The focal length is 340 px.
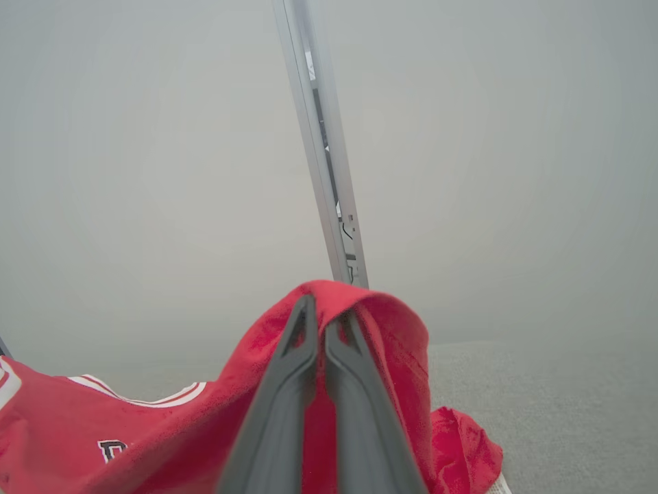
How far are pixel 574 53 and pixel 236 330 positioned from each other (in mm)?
806

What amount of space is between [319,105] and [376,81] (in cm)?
10.7

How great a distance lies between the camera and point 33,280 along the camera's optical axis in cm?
79.9

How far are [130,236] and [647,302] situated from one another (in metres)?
1.047

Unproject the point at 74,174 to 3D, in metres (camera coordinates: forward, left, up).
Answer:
(0.710, 0.548, 0.156)

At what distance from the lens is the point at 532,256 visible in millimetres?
635

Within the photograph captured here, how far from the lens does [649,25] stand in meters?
0.513

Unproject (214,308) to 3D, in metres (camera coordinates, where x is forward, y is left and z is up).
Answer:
(0.758, 0.266, -0.141)

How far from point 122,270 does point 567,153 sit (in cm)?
92.0

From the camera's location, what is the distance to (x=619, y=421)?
0.281 meters

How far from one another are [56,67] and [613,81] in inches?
38.72

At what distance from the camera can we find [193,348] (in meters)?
0.795

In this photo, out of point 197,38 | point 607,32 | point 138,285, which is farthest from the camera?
point 138,285

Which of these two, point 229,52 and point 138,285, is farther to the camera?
point 138,285

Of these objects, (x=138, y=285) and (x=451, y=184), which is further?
(x=138, y=285)

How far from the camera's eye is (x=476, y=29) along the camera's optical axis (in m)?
0.556

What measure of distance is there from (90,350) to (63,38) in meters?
0.712

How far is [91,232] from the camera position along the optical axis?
0.743m

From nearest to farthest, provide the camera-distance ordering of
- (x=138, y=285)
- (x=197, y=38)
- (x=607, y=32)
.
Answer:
(x=607, y=32) < (x=197, y=38) < (x=138, y=285)

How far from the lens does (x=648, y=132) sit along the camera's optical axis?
55.0 cm

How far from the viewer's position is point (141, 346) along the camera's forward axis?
0.813 m

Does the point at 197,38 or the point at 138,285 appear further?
the point at 138,285

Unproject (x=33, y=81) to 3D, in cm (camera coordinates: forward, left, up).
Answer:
(66.0, 59.2, 33.2)
